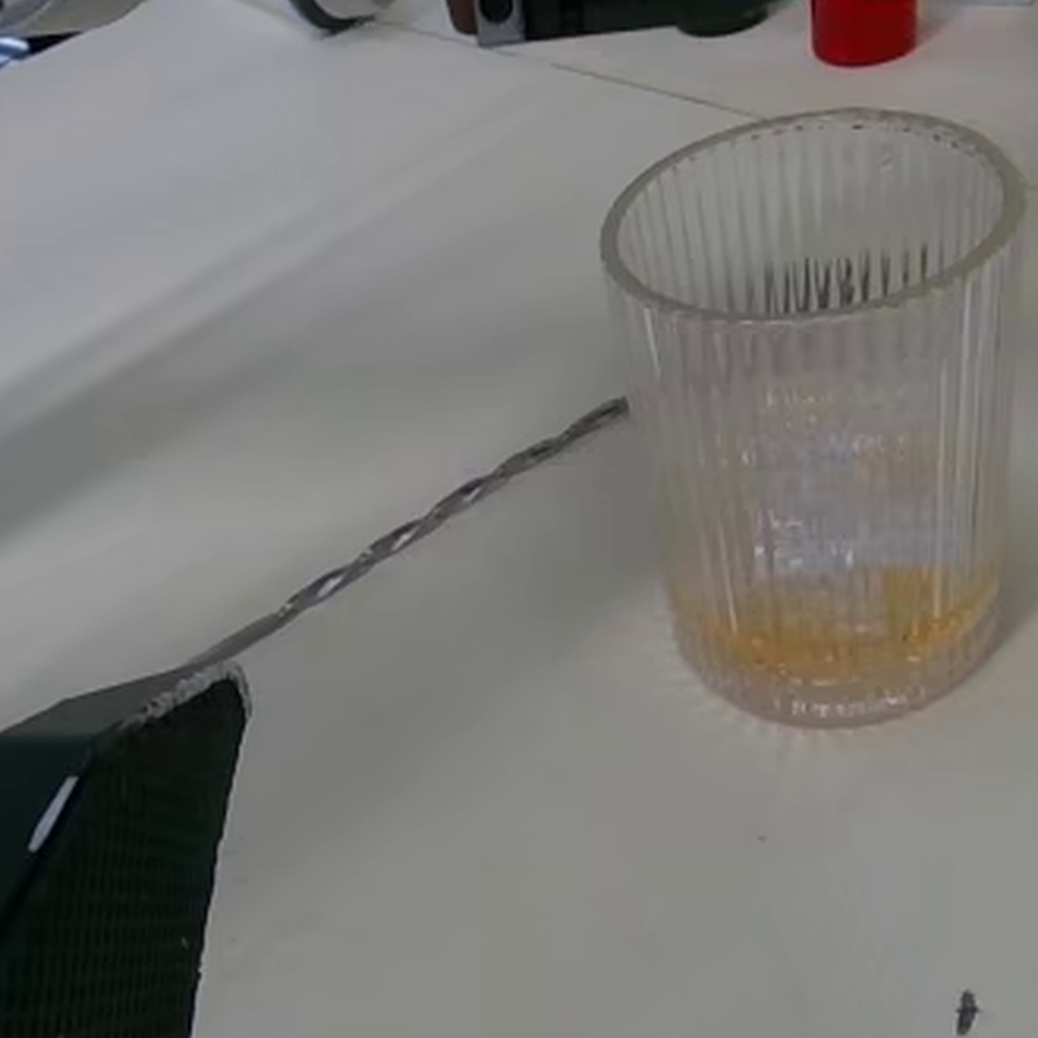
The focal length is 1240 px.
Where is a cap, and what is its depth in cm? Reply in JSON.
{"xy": [860, 4], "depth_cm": 42.8}
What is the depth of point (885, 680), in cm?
23.0
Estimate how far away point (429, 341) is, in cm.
36.6
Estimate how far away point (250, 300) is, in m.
0.41
